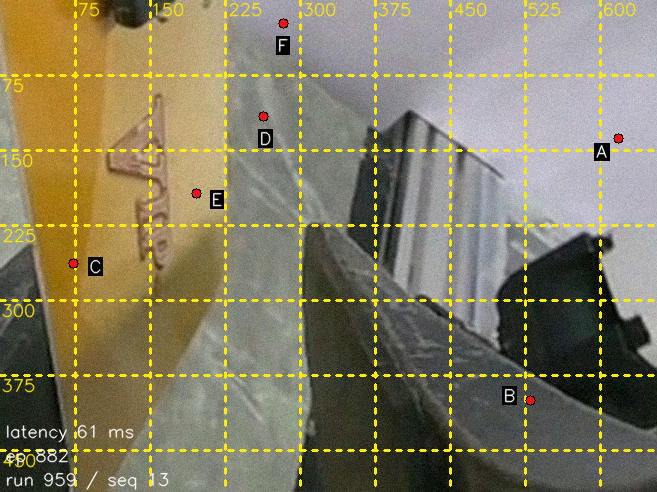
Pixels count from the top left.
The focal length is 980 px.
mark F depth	0.71 metres
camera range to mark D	0.62 metres
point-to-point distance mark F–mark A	0.26 metres
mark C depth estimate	0.11 metres
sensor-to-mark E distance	0.14 metres
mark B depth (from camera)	0.09 metres
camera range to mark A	0.75 metres
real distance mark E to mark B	0.07 metres
